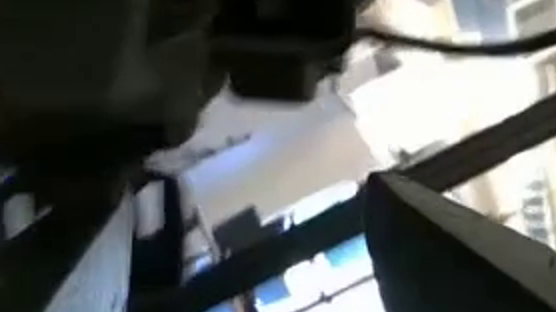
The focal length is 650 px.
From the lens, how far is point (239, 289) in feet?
2.223

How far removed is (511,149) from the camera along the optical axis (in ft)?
2.304

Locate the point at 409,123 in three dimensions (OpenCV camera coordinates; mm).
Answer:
(871, -234, 4536)

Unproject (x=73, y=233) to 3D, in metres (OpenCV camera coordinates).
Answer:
(-0.026, 0.010, 0.079)

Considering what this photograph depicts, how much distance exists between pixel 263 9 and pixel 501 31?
3.321 metres

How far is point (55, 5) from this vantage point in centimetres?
9.8

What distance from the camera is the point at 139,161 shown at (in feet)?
0.498

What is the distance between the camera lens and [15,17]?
0.096 m

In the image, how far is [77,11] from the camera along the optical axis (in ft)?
0.324

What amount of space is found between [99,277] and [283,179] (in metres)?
4.282

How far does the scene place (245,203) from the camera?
427.6 cm

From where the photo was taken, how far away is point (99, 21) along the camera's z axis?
0.326 feet

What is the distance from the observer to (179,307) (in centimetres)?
67.4

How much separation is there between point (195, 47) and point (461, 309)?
8.8 cm

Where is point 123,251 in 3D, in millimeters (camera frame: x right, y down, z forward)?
(-22, 13, 90)
